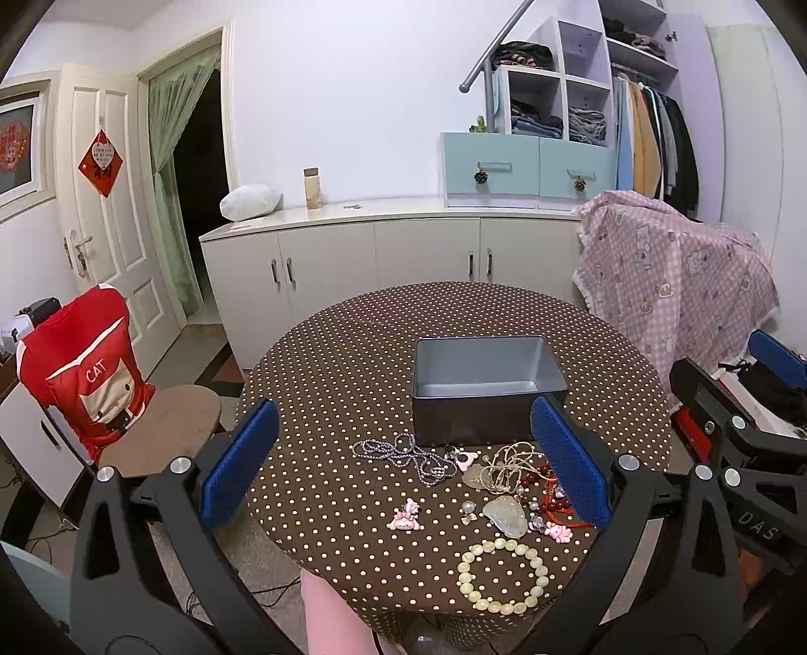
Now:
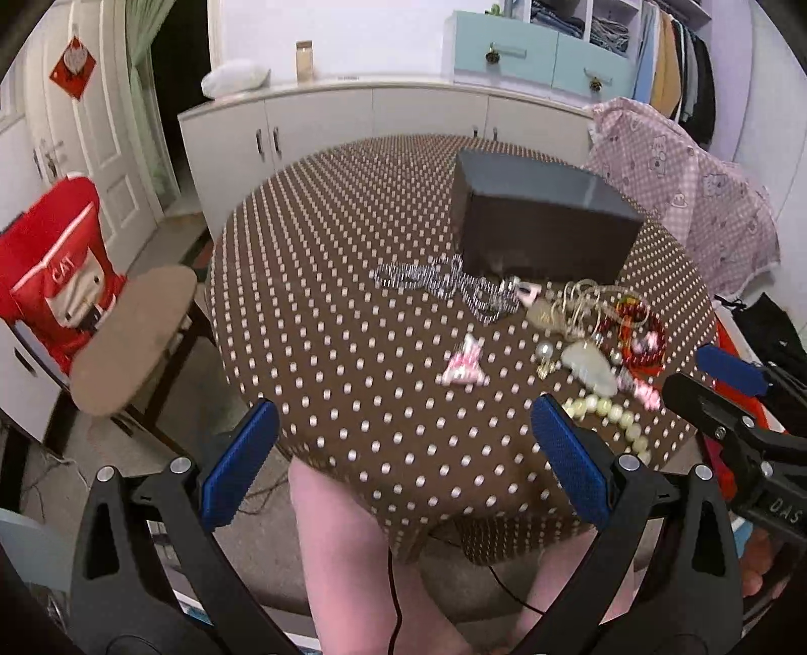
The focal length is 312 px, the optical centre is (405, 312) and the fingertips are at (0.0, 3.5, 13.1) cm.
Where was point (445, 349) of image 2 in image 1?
[395, 506]
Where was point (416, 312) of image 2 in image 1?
[379, 477]
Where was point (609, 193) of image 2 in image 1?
[551, 364]
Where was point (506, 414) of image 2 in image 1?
[432, 550]
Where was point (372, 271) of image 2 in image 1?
[351, 445]
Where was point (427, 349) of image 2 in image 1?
[383, 505]
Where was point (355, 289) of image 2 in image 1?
[338, 459]
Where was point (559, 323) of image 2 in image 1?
[486, 483]
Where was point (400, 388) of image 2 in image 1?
[362, 530]
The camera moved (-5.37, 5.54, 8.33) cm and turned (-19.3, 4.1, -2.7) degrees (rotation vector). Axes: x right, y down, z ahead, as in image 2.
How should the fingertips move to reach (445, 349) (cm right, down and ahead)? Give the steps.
In image 1: (395, 506)
Lens distortion: noticeable, but triangulation still works here
Without the rotation = (395, 506) rotated by (19.3, -4.1, 2.7) degrees = (369, 381)
Parallax in x = 369 − 445 = -76 px
Pixels from centre = 369 − 405 = -36 px
Depth = (focal length × move right − pixels from centre × move ahead) / parallax = (312 × (-5.37) − (-36) × 8.33) / (-76) = (-1675.44 − (-299.88)) / (-76) = -1375.56 / (-76) = 18.1 cm
Right of the camera = (x − centre x) × depth / focal length = (445 − 405) × 18.1 / 312 = 2.3 cm
Down from the camera = (y − centre y) × depth / focal length = (349 − 312) × 18.1 / 312 = 2.1 cm
Offset = (right, down, depth) − fingertips = (2.3, 2.1, 18.1) − (0.0, 3.5, 13.1) = (2.3, -1.4, 5.0) cm
Would closing now pinch that exact spot? no
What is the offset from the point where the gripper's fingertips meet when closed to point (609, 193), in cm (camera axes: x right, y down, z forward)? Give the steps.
In image 1: (551, 364)
Lens distortion: too large to triangulate
Depth by eye ≈ 20.3 cm
Right of the camera ≈ 16.9 cm
Down from the camera ≈ -9.8 cm
Offset = (right, down, depth) − fingertips = (16.9, -9.8, 20.3) − (0.0, 3.5, 13.1) = (16.9, -13.3, 7.2) cm
Would closing now pinch that exact spot? no
